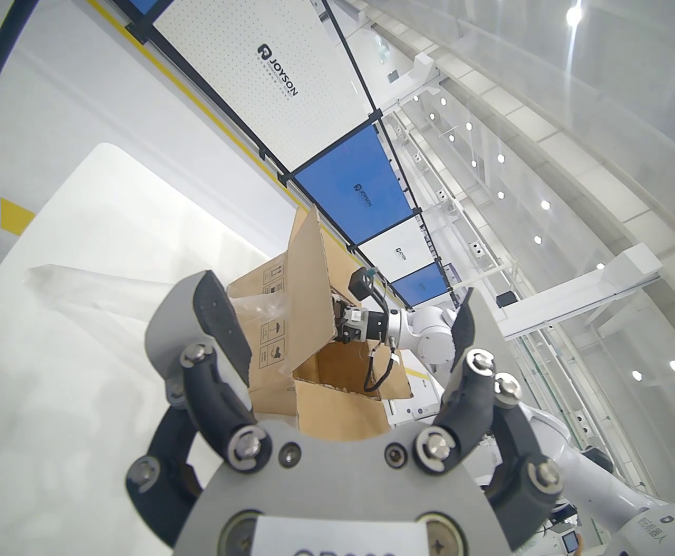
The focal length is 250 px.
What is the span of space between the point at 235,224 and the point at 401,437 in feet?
5.70

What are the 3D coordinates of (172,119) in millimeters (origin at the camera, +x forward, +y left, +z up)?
(1482, 1047, 978)

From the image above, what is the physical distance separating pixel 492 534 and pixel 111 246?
502 millimetres

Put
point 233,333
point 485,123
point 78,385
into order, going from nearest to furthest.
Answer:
1. point 233,333
2. point 78,385
3. point 485,123

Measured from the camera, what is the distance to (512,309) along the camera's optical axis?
16.480 ft

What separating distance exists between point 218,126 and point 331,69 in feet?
3.23

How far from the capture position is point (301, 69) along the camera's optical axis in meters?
1.85

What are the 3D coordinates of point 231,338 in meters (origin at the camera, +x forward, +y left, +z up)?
(0.099, 0.044, -0.024)

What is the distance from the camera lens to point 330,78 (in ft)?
6.32

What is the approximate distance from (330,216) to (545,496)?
3125 millimetres

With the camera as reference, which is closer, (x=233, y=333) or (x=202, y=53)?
(x=233, y=333)

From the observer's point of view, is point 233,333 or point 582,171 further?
point 582,171

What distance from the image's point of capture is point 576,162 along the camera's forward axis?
4.73m

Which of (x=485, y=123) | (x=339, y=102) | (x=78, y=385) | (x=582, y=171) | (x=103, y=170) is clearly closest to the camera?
(x=78, y=385)

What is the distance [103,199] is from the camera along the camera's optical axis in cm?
37.9

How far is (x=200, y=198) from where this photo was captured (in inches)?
55.80

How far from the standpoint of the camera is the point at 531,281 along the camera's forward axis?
5.70 metres

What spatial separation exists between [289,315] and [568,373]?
758.5 cm

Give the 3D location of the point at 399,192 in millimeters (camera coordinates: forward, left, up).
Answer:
(2959, -682, 1008)

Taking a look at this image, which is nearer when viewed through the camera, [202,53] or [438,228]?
[202,53]

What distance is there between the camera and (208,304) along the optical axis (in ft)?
0.31

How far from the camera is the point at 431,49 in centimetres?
644.8

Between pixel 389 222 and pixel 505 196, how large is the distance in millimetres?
4804
